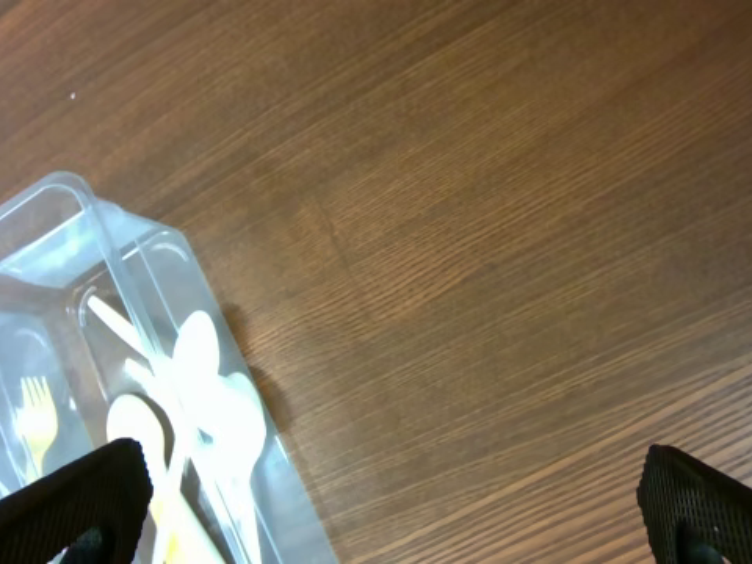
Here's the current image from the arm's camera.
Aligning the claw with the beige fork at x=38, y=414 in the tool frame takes 26.6 centimetres to the left and 17.5 centimetres down.
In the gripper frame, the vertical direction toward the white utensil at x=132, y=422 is down.
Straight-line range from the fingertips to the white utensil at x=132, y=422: 31.8 centimetres.
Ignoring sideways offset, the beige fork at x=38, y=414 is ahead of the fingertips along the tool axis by 22.5 centimetres.
